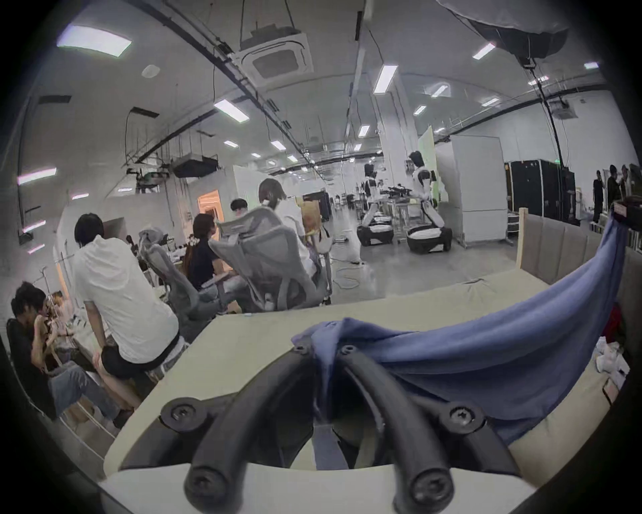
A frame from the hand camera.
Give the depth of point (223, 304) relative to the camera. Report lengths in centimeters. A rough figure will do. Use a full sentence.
Point (223, 304) has a depth from the camera of 137 centimeters.
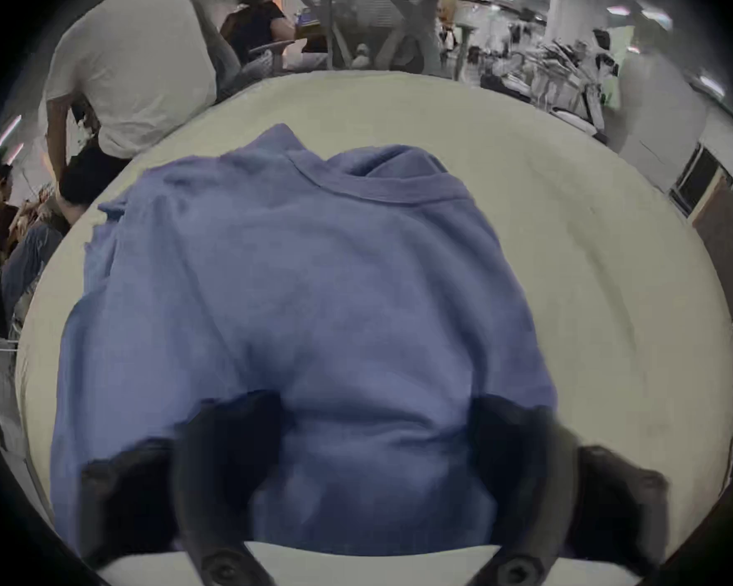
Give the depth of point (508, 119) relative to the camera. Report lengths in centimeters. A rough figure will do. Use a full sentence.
Point (508, 119) has a depth from the camera of 37 centimeters.
